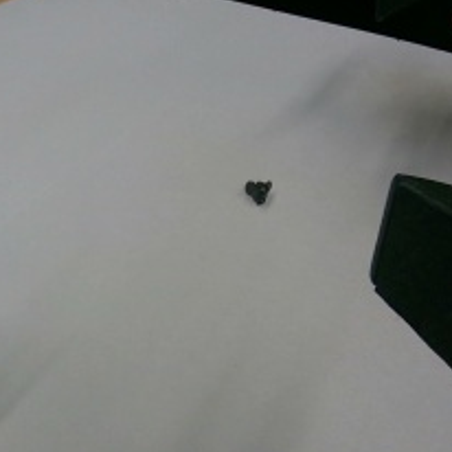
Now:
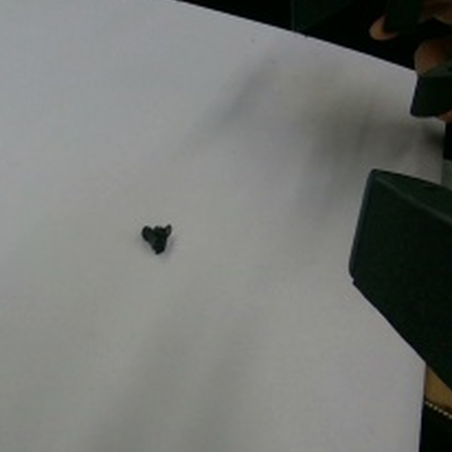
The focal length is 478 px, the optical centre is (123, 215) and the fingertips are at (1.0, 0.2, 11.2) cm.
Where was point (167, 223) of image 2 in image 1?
[267, 180]
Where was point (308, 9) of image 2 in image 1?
out of view
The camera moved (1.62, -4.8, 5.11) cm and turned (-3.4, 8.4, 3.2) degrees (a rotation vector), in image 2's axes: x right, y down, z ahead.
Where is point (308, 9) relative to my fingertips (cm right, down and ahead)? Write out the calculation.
Same point in image 1: out of view, so can't triangulate
Depth by eye ≈ 26.8 cm
Right of the camera = (x − centre x) × depth ÷ focal length = (308 − 123) × 26.8 ÷ 478 = 10.4 cm
Down from the camera = (y − centre y) × depth ÷ focal length = (9 − 215) × 26.8 ÷ 478 = -11.5 cm
Offset = (right, down, depth) − fingertips = (10.4, -11.5, 26.8) − (1.0, 0.2, 11.2) = (9.4, -11.7, 15.6) cm
Between the fingers? no
